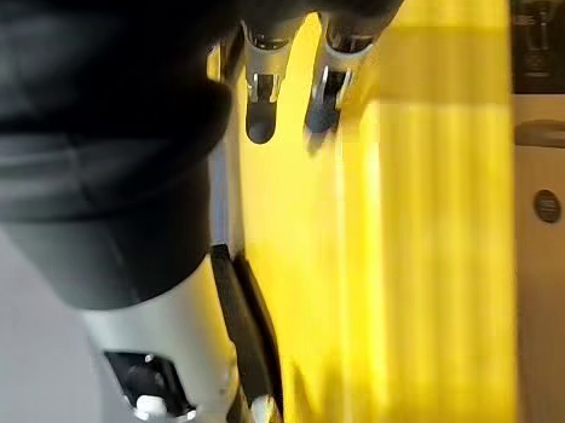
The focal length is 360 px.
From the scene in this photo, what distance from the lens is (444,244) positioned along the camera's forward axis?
0.128 meters

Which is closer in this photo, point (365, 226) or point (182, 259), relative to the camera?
point (182, 259)

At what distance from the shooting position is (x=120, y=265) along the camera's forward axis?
0.073 m

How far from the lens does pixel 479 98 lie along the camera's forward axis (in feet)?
0.413

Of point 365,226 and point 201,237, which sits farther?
point 365,226

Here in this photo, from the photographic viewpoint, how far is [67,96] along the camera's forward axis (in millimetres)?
46

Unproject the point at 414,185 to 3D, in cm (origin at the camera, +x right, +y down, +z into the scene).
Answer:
(4.1, -0.9, 12.3)

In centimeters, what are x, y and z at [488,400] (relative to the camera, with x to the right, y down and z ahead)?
(6.9, 6.4, 13.7)

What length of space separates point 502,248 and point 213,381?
0.104 meters

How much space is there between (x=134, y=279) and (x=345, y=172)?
0.079 m

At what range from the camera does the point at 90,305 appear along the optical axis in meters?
0.081

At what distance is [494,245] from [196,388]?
107 mm

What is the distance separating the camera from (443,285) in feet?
0.431

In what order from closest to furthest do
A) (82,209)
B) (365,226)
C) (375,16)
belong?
(82,209)
(375,16)
(365,226)

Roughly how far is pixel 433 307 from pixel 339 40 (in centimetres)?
9.2

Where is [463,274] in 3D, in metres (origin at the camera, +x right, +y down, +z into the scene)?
(0.060, 0.021, 0.133)

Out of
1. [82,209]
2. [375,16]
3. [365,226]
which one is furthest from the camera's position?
[365,226]

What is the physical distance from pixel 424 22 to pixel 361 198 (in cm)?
6.0

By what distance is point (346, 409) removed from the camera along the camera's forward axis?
141 millimetres

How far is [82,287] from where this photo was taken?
76 millimetres

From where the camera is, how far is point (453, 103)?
0.126 m

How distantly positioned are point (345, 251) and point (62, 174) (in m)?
0.097
